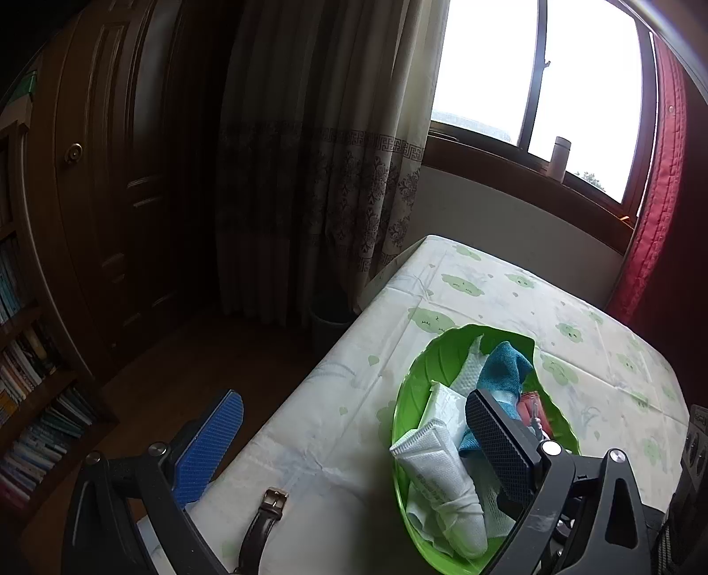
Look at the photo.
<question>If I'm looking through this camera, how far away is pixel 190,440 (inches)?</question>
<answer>2.7 inches.</answer>
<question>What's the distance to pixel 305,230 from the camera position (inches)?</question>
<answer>37.6 inches.</answer>
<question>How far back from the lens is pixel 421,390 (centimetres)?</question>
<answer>21.8 centimetres.</answer>
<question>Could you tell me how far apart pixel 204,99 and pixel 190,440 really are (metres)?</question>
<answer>1.202 metres.</answer>
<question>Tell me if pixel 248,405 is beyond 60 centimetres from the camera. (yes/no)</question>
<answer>Yes.</answer>
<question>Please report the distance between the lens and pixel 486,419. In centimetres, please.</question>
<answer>8.9 centimetres.</answer>
